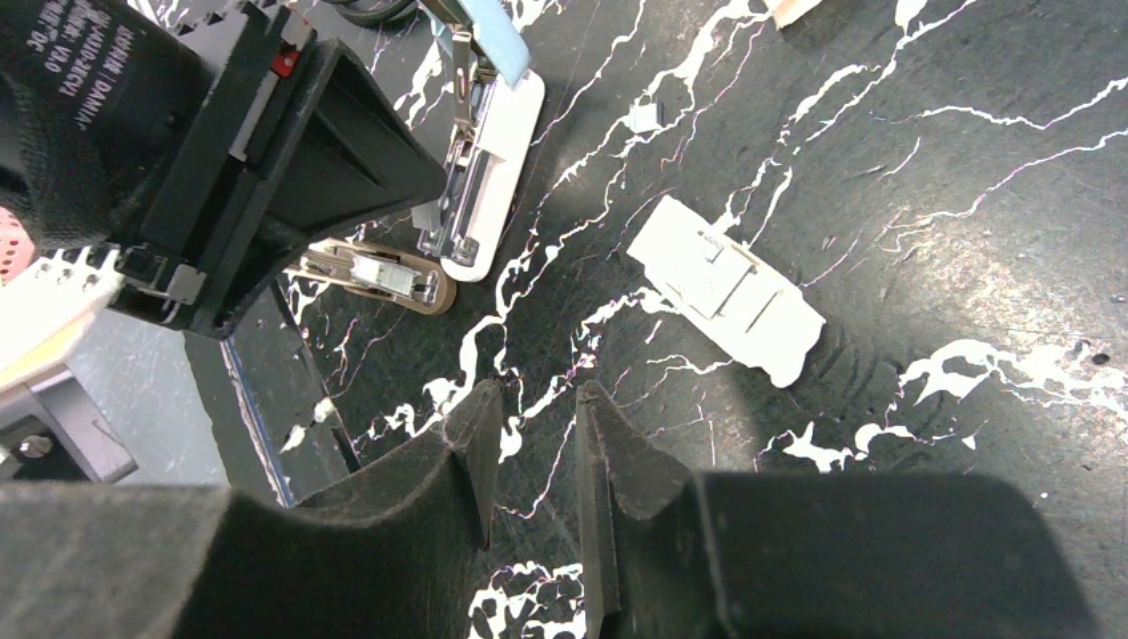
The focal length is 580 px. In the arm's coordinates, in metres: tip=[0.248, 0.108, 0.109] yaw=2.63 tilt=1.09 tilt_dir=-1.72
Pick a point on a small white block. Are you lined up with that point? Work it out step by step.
Small white block: pixel (725, 286)
Where the gripper would land, going straight down: (679, 389)
Offset right in the picture ≈ 0.022 m
Offset up in the picture ≈ 0.038 m
Picture right, in the arm's axes = (cos(yaw), sin(yaw)) = (cos(2.63), sin(2.63)) = (-0.872, 0.490)
Picture up, in the arm's axes = (-sin(yaw), cos(yaw)) = (-0.490, -0.872)
Move = offset right × picture right + offset up × picture up = 0.022 × (-0.872, 0.490) + 0.038 × (-0.490, -0.872) = (-0.038, -0.022) m
New position = tip + move = (0.248, 0.108) + (-0.038, -0.022) = (0.210, 0.086) m
Length of the move = √((-0.038)² + (-0.022)²) = 0.044 m
Lined up (within 0.02 m)? 0.044 ≥ 0.02, so no
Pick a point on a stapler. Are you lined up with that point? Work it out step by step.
Stapler: pixel (495, 160)
Where the gripper would land, going straight down: (679, 389)
Offset right in the picture ≈ -0.081 m
Offset up in the picture ≈ 0.108 m
Picture right, in the arm's axes = (cos(yaw), sin(yaw)) = (cos(2.63), sin(2.63)) = (-0.872, 0.490)
Picture up, in the arm's axes = (-sin(yaw), cos(yaw)) = (-0.490, -0.872)
Move = offset right × picture right + offset up × picture up = -0.081 × (-0.872, 0.490) + 0.108 × (-0.490, -0.872) = (0.018, -0.134) m
New position = tip + move = (0.248, 0.108) + (0.018, -0.134) = (0.266, -0.026) m
Length of the move = √(0.018² + (-0.134)²) = 0.135 m
Lined up (within 0.02 m)? 0.135 ≥ 0.02, so no
